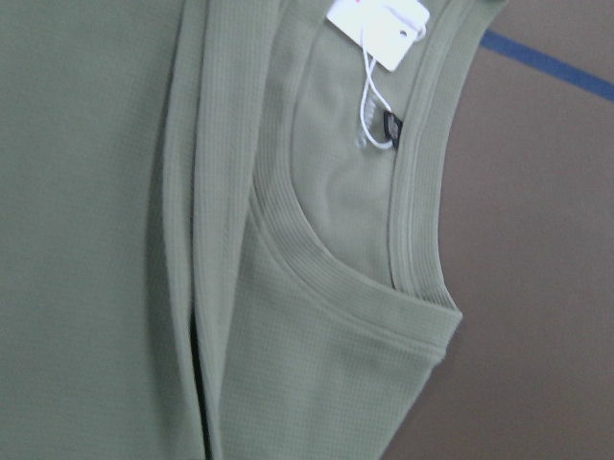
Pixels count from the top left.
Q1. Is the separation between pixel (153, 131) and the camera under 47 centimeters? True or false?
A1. true

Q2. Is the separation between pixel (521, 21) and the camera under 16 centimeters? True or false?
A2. false

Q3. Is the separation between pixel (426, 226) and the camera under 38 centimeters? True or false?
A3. true

